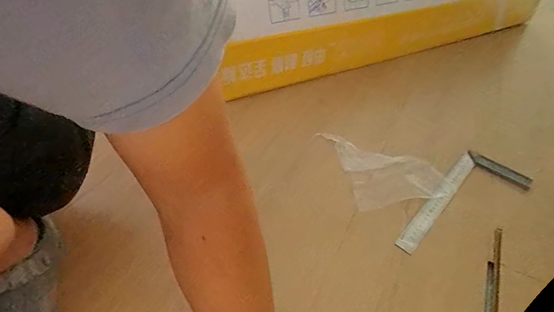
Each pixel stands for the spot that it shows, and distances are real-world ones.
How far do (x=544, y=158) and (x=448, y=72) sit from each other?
0.35m

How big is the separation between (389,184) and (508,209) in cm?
18.0

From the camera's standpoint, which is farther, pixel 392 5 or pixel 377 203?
pixel 392 5

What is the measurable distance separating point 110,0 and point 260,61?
619 millimetres

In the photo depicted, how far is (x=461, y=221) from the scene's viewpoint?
0.54 m

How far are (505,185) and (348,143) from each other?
0.27 metres

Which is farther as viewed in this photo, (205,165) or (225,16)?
(205,165)

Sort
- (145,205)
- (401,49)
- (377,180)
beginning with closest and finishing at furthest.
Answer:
(145,205) → (377,180) → (401,49)

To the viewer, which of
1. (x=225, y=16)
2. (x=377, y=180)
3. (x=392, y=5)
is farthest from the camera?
(x=392, y=5)

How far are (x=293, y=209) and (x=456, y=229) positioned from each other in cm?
29.1

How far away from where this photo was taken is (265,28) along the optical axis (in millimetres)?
706

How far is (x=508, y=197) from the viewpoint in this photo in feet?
1.79

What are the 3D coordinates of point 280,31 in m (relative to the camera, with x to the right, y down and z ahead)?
(0.007, -0.261, 0.699)

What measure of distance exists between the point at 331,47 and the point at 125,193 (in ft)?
1.86

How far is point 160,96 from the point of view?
7.52 inches

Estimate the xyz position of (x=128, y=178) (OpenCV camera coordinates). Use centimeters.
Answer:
(-24.0, 3.6, 53.9)

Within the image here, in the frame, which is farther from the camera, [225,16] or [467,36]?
[467,36]

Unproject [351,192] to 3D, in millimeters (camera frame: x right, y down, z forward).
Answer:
(128, 63, 576)

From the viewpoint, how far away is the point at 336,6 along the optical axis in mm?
731

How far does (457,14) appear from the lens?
80.7 cm

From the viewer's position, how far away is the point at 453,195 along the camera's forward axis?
56.3 cm

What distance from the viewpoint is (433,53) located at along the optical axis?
93.3 centimetres

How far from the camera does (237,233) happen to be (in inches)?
11.05
